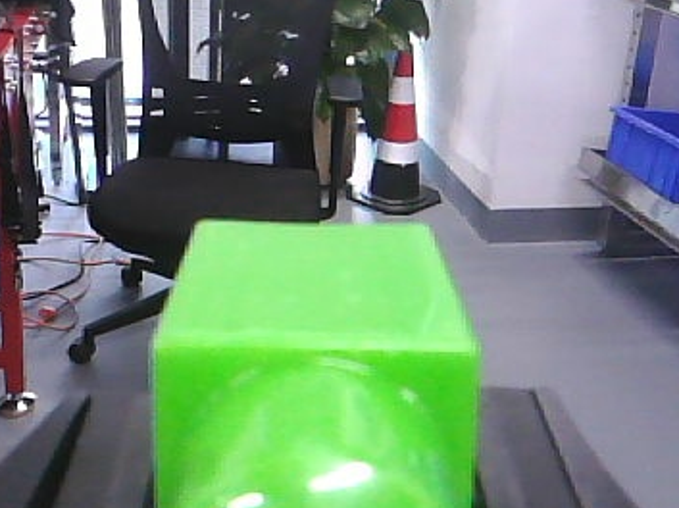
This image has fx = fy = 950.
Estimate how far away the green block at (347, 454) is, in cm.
8.8
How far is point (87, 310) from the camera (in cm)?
228.6
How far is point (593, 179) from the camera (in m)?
2.488
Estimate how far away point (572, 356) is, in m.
2.190
